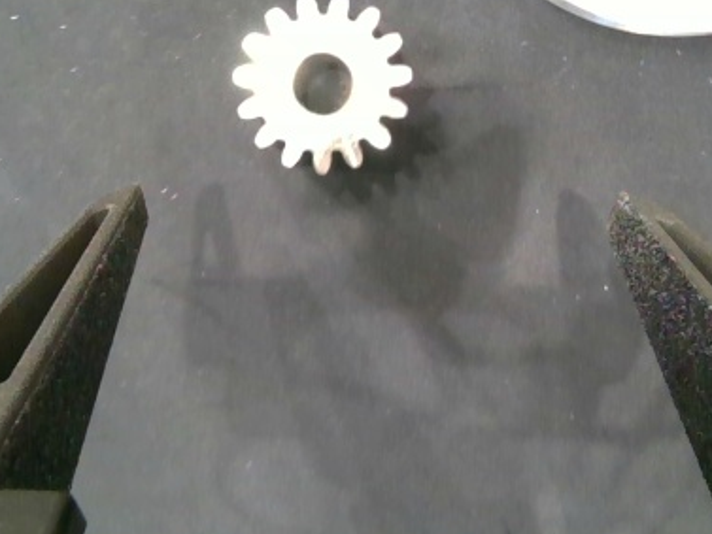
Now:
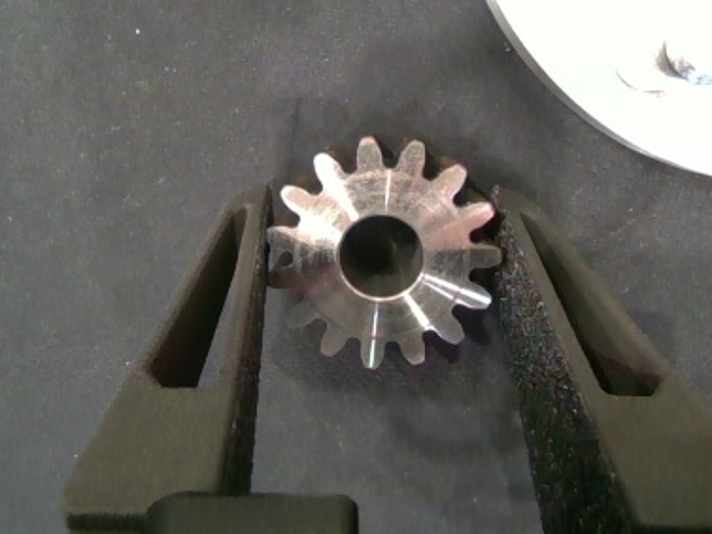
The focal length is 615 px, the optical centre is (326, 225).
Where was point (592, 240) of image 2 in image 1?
[534, 83]
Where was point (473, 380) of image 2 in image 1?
[443, 199]
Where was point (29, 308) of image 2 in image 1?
[88, 143]
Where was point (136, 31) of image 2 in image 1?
out of view
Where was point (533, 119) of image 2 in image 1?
out of view
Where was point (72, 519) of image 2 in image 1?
on the gripper
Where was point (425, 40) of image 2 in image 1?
out of view
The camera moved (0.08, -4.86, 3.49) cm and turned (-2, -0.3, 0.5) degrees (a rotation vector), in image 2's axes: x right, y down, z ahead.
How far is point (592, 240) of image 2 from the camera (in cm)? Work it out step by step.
In image 1: (534, 83)
Lens distortion: small
Without the rotation = (534, 83) rotated by (2, 0.3, -0.5) degrees = (538, 58)
Shift in y = 58 − 240 = -182 px
Pixels from centre = 58 − 225 = -167 px
Depth = (focal length × move down − pixels from centre × move ahead) ÷ shift = (615 × (-4.86) − (-167) × 3.49) ÷ (-182) = (-2988.9 − (-582.83)) ÷ (-182) = -2406.07 ÷ (-182) = 13.2 cm
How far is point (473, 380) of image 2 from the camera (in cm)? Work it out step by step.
In image 1: (443, 199)
Lens distortion: small
Without the rotation = (443, 199) rotated by (2, 0.3, -0.5) degrees = (446, 176)
Shift in y = 176 − 380 = -204 px
Pixels from centre = 176 − 225 = -49 px
Depth = (focal length × move down − pixels from centre × move ahead) ÷ shift = (615 × (-4.86) − (-49) × 3.49) ÷ (-204) = (-2988.9 − (-171.01)) ÷ (-204) = -2817.89 ÷ (-204) = 13.8 cm
